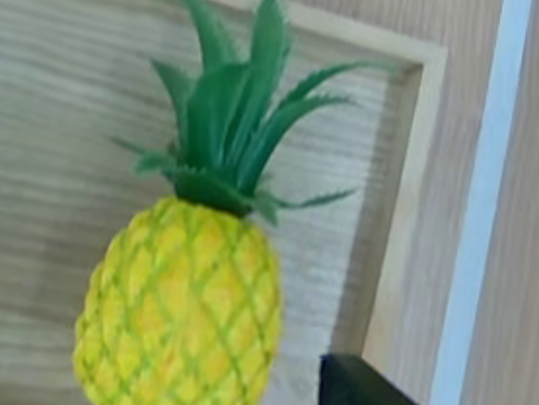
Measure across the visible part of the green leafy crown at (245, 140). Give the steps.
Actual span ≈ 5.1 cm
Edge pixels: (218, 207), (289, 36)
Span in pixels = √((289 - 218)² + (207 - 36)²) = 185 px
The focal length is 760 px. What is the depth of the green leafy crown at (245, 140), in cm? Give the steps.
Depth = focal length · actual span / span in pixels = 760 · 5.1 / 185 = 21.0 cm
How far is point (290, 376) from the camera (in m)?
0.259
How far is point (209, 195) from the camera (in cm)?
21.1
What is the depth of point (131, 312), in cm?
20.0
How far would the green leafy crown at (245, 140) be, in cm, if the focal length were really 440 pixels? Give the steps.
Depth = focal length · actual span / span in pixels = 440 · 5.1 / 185 = 12.1 cm
